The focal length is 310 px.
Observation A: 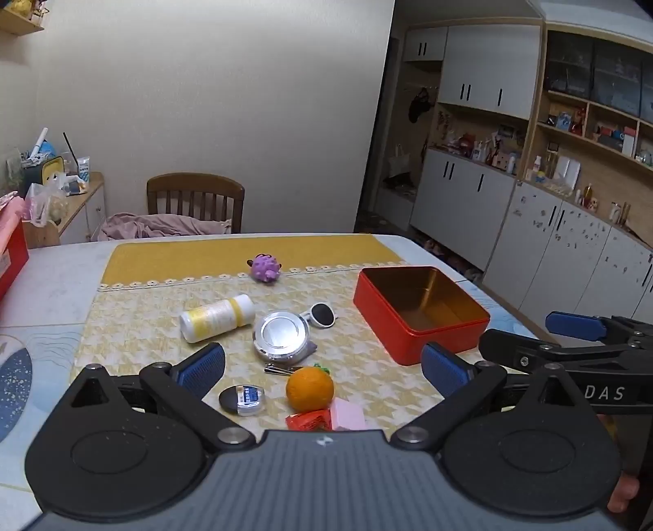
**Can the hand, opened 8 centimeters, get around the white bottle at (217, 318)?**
Yes.

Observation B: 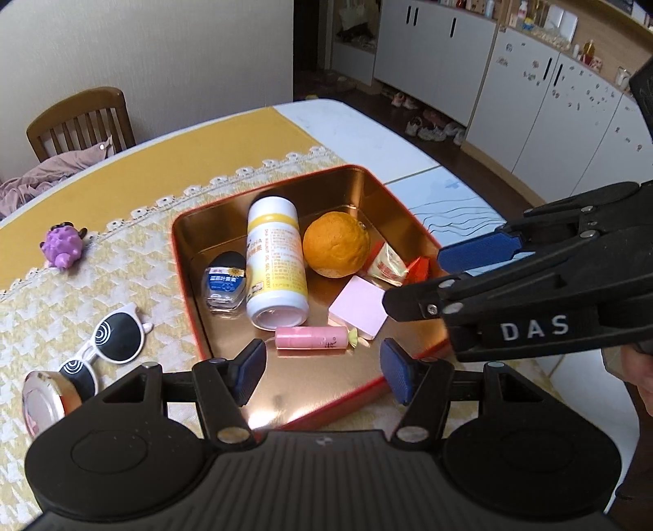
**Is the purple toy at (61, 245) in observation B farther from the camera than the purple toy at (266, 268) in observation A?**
No.

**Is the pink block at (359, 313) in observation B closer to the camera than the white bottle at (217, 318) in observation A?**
Yes.

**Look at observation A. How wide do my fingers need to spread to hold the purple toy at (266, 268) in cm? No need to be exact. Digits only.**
6

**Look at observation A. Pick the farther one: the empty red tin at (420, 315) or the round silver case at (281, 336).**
empty red tin

